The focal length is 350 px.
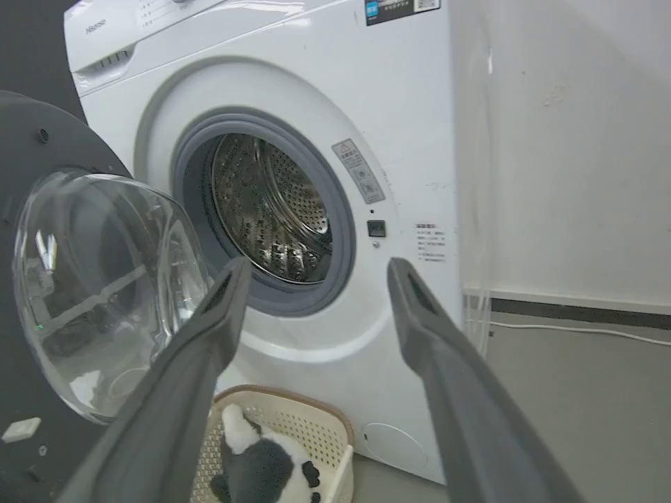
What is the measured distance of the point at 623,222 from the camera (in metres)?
0.758

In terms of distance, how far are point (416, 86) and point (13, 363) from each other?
40.3cm

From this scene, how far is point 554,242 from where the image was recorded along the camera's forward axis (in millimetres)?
834

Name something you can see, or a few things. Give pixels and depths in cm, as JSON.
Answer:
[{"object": "machine", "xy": [312, 84], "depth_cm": 37.6}]

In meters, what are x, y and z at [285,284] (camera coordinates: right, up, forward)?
(-0.091, -0.059, 0.615)

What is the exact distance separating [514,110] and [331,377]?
2.186 feet

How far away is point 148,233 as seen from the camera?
0.433m

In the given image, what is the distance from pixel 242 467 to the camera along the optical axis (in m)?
0.556

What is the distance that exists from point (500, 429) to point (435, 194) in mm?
317

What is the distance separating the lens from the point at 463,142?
35.7cm

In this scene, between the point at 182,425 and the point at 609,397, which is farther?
the point at 609,397

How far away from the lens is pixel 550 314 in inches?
35.93

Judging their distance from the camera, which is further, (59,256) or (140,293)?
(140,293)

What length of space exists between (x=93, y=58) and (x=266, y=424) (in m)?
0.718

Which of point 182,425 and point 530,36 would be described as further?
point 530,36

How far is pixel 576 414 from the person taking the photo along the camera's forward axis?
0.681 metres

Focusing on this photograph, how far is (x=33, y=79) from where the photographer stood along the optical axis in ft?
1.622

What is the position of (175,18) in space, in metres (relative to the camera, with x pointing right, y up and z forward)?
(-0.199, 0.290, 0.400)
